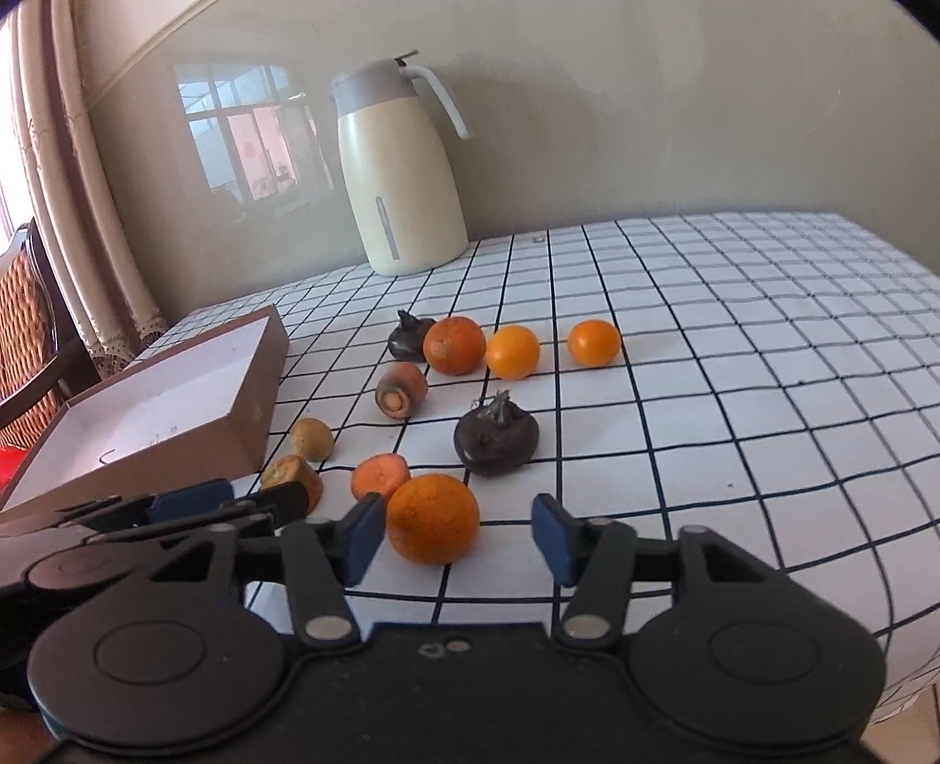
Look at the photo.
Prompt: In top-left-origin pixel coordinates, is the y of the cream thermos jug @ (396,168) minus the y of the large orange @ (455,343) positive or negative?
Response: Negative.

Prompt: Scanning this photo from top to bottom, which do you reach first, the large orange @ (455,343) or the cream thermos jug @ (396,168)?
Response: The cream thermos jug.

